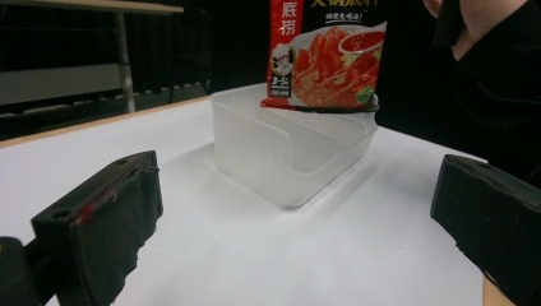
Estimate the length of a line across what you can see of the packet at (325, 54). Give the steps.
True size ≈ 13.6 cm
Edges: (269, 49), (380, 59)
Apparent size = √((380 - 269)² + (59 - 49)²) = 111 px
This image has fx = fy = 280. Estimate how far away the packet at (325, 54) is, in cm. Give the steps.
Distance from the camera = focal length · true size / apparent size = 280 · 13.6 / 111 = 34.3 cm
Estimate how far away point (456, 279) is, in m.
0.25
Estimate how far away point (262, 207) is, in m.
0.30
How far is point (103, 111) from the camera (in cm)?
197.8
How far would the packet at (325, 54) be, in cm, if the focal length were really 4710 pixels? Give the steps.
Distance from the camera = focal length · true size / apparent size = 4710 · 13.6 / 111 = 577.1 cm
